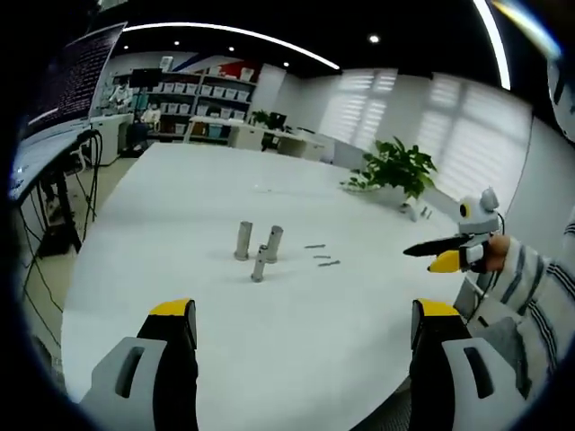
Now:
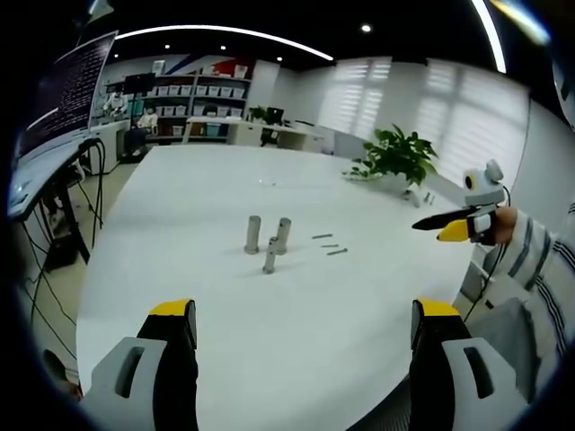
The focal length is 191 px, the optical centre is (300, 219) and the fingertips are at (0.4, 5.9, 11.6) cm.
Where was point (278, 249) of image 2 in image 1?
[268, 257]
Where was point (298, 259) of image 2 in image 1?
[289, 268]
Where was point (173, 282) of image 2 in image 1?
[163, 282]
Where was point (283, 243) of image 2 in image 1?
[273, 252]
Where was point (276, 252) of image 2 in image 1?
[265, 260]
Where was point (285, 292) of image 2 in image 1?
[276, 300]
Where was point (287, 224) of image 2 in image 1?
[278, 232]
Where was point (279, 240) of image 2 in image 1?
[270, 248]
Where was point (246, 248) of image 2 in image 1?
[236, 254]
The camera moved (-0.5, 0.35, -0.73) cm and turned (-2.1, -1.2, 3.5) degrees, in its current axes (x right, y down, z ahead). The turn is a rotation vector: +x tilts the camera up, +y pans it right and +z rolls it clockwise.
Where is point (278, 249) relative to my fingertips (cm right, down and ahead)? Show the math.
In image 1: (268, 257)
Lens distortion: small
With the camera's turn undone = (268, 257) rotated by (2.1, 1.2, -3.5) degrees = (274, 251)
Parallax in x = 274 - 278 = -4 px, too small to triangulate
Depth by eye: about 32.5 cm
Right of the camera = (x - centre x) * depth / focal length = (278 - 300) * 32.5 / 191 = -3.7 cm
Down from the camera = (y - centre y) * depth / focal length = (249 - 219) * 32.5 / 191 = 5.1 cm
From the fingertips = (right, down, depth) - fingertips = (-3.7, 5.1, 32.5) - (0.4, 5.9, 11.6) = (-4.1, -0.8, 20.9) cm
Between the fingers? no
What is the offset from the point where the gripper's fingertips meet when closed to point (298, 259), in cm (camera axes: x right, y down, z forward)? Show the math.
In image 1: (289, 268)
Lens distortion: small
With the camera's turn undone = (289, 268) rotated by (2.1, 1.2, -3.5) degrees = (296, 261)
Parallax in x = 296 - 298 = -2 px, too small to triangulate
Depth by eye: about 33.1 cm
Right of the camera = (x - centre x) * depth / focal length = (298 - 300) * 33.1 / 191 = -0.3 cm
Down from the camera = (y - centre y) * depth / focal length = (259 - 219) * 33.1 / 191 = 6.9 cm
From the fingertips = (right, down, depth) - fingertips = (-0.3, 6.9, 33.1) - (0.4, 5.9, 11.6) = (-0.7, 1.0, 21.5) cm
Between the fingers? no
